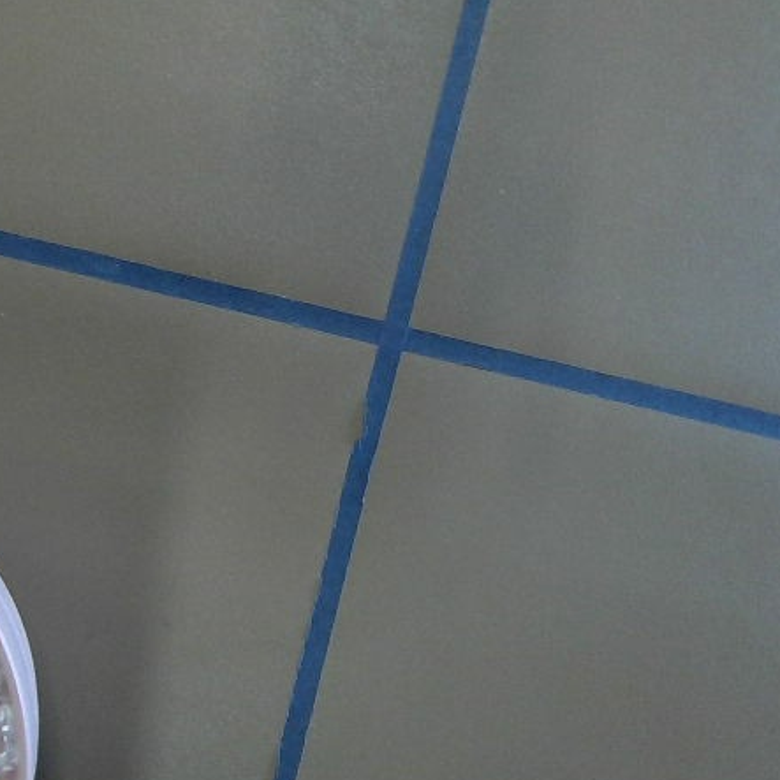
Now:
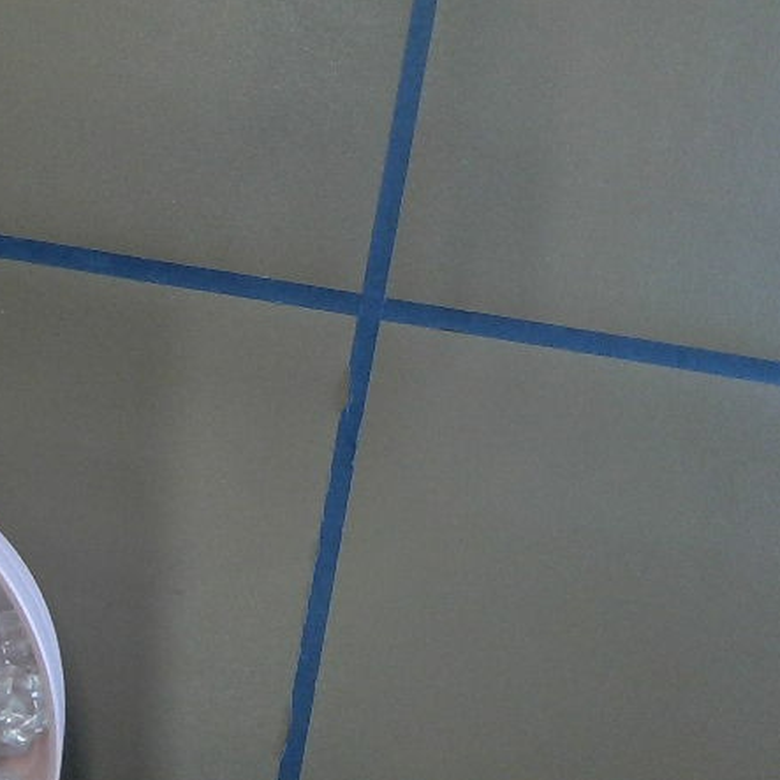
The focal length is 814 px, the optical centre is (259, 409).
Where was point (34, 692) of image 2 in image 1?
[5, 726]
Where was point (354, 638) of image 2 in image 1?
[351, 687]
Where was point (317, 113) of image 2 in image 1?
[351, 129]
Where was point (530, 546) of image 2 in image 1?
[545, 601]
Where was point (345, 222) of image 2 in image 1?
[372, 245]
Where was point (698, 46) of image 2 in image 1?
[752, 89]
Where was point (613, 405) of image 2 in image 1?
[641, 458]
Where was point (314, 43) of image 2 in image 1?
[352, 56]
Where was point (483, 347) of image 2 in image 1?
[508, 387]
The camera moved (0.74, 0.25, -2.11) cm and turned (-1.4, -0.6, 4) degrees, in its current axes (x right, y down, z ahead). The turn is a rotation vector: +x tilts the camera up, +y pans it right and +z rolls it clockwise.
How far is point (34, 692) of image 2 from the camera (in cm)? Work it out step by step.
In image 1: (5, 726)
Lens distortion: small
With the camera's turn undone = (5, 726) rotated by (1.4, 0.6, -4) degrees = (38, 719)
Disparity in y = 719 - 692 = 27 px
Pixels from centre = 719 - 409 = 310 px
Depth = (focal length * move down - pixels from centre * move ahead) / disparity = (814 * 0.25 - 310 * (-2.11)) / 27 = (203.5 - (-654.1)) / 27 = 857.6 / 27 = 31.8 cm
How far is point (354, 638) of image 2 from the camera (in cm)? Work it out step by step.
In image 1: (351, 687)
Lens distortion: small
With the camera's turn undone = (351, 687) rotated by (1.4, 0.6, -4) degrees = (377, 658)
Disparity in x = 377 - 354 = 23 px
Pixels from centre = 377 - 259 = 118 px
Depth = (focal length * move right - pixels from centre * move ahead) / disparity = (814 * 0.74 - 118 * (-2.11)) / 23 = (602.36 - (-248.98)) / 23 = 851.34 / 23 = 37.0 cm
